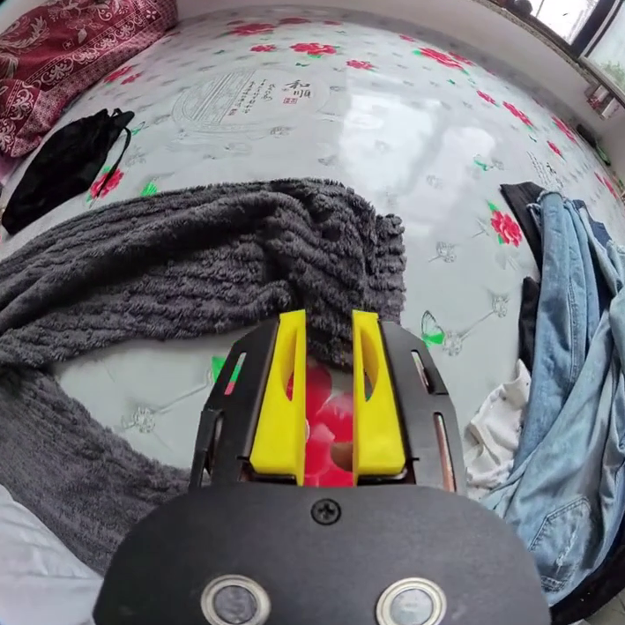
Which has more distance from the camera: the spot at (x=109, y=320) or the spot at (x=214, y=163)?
Probably the spot at (x=214, y=163).
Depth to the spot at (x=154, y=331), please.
Its depth is about 285 mm.
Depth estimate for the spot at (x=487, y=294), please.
Maybe 326 mm.
